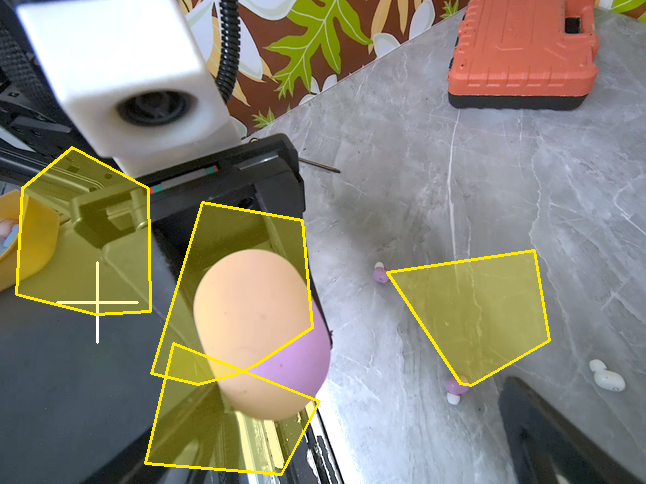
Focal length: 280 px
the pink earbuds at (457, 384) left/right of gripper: Right.
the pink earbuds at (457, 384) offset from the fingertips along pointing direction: 0.12 meters.
